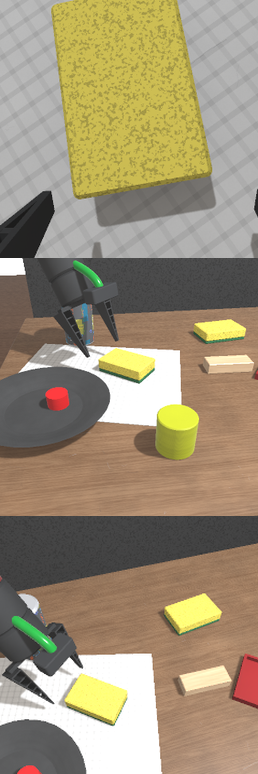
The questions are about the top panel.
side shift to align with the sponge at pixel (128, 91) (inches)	left by 0.4
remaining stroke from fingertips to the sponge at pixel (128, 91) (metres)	0.031
